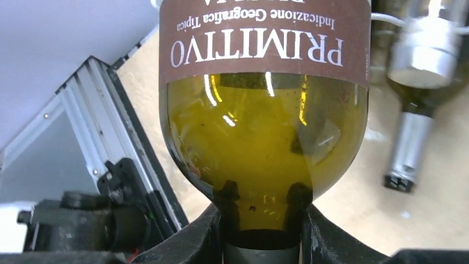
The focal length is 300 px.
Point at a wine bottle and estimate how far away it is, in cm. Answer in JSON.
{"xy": [265, 56], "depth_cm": 8.3}
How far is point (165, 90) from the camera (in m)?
0.098
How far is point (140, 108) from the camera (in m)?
0.454
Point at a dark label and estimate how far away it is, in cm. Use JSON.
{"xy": [298, 35], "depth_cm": 8.3}
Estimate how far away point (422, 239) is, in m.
0.294
